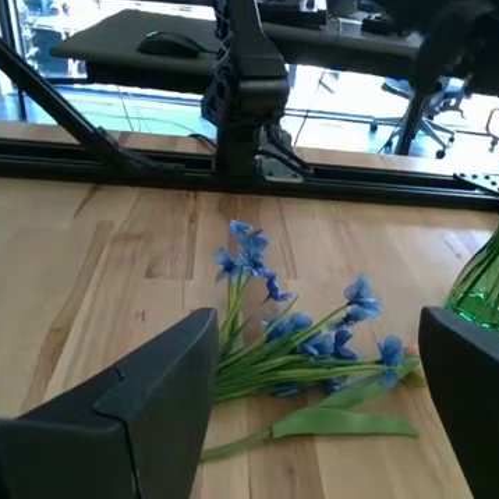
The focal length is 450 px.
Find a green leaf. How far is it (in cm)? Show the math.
Position in the image: (310, 421)
Edges: (276, 423), (400, 420)
Size in the image = sqrt((400 - 276)^2 + (423 - 420)^2) = 124 px
True size ≈ 8.7 cm
Depth = focal length * true size / size in the image = 450 * 8.7 / 124 = 31.6 cm
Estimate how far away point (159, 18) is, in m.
1.156
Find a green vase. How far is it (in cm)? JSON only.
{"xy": [487, 290], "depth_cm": 39.7}
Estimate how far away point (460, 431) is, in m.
0.086
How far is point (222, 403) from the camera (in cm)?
30.6
